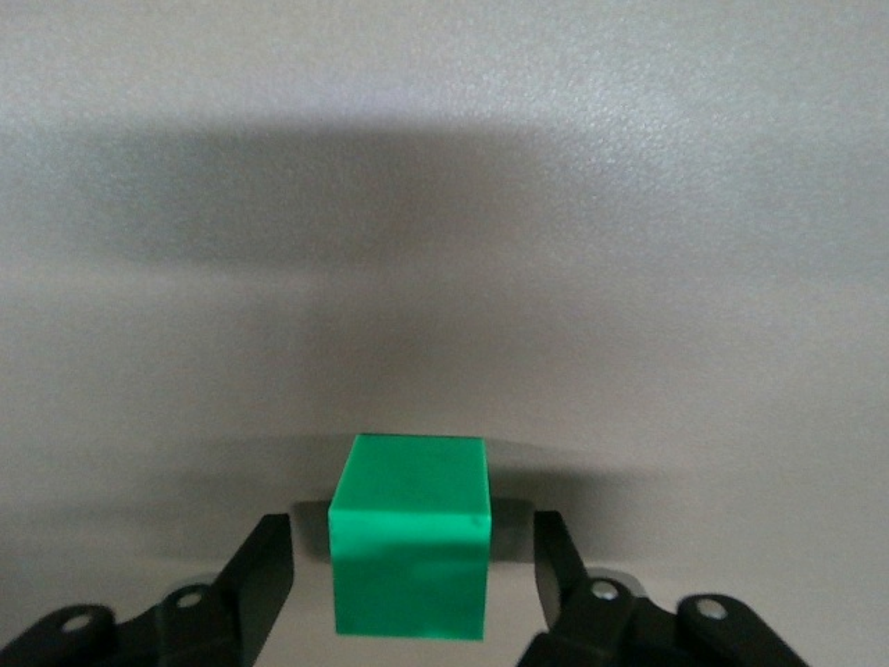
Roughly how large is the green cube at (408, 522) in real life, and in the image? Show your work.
Physical size: about 4.7 cm
Endpoints: (405, 635), (412, 437)
Size in pixels = sqrt((412 - 405)^2 + (635 - 437)^2) = 198 px
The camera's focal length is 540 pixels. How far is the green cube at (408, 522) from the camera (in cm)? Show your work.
Depth = focal length * physical size / size in pixels = 540 * 4.7 / 198 = 12.8 cm
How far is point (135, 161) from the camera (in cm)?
12.6
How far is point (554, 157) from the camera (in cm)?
12.3
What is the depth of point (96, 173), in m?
0.127
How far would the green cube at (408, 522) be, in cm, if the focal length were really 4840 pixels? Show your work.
Depth = focal length * physical size / size in pixels = 4840 * 4.7 / 198 = 114.9 cm
